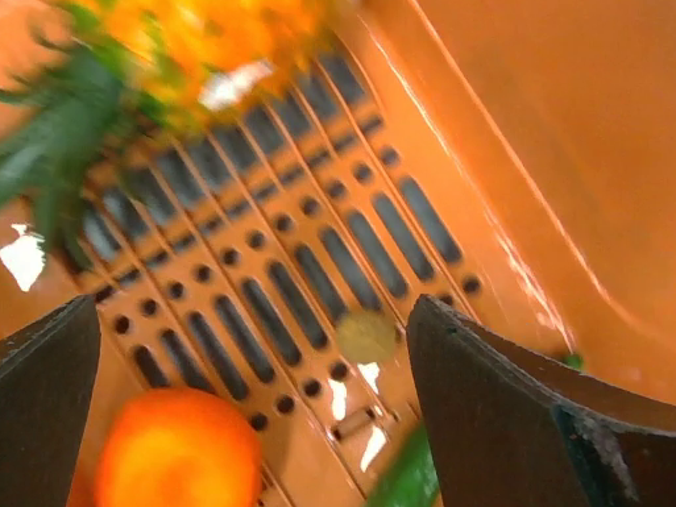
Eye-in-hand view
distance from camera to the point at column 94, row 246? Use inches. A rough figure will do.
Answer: 11 in
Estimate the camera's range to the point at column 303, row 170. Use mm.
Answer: 287 mm
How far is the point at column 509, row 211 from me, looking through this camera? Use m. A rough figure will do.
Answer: 0.29 m
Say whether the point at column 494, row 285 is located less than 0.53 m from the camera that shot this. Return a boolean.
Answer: true
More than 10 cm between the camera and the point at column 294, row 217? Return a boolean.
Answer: true
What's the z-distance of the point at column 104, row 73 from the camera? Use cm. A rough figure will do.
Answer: 21 cm
